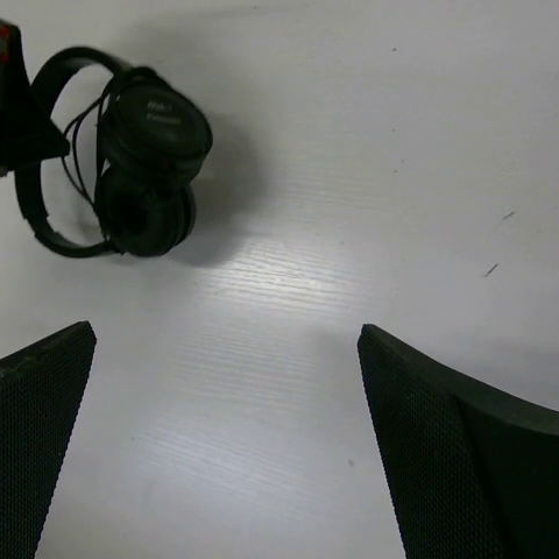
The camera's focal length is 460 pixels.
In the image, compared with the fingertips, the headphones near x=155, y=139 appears higher.
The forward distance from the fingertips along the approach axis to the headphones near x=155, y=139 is 0.15 m.
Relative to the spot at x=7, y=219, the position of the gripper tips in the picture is lower.
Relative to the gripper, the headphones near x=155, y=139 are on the left.
